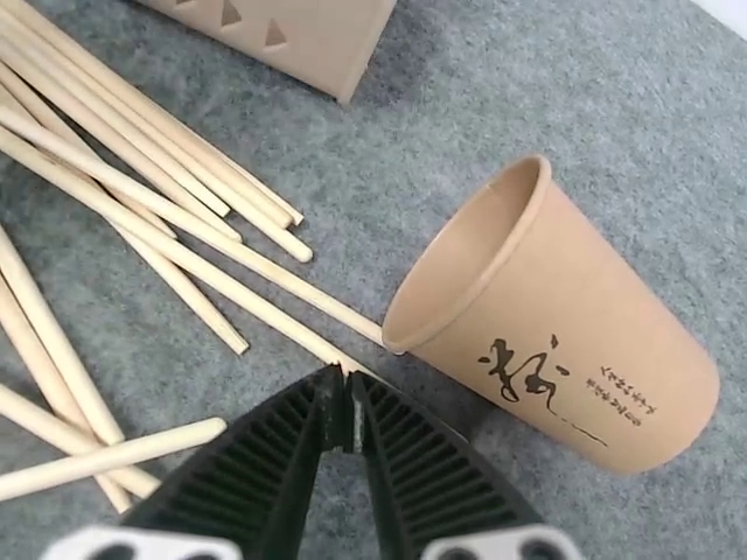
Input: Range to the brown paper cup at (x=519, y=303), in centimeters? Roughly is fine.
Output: The camera is 12 cm from the brown paper cup at (x=519, y=303).
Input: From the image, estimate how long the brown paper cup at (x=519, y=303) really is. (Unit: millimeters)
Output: around 86 mm
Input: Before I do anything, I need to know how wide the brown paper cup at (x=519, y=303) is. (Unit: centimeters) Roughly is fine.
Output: Just about 5 cm.
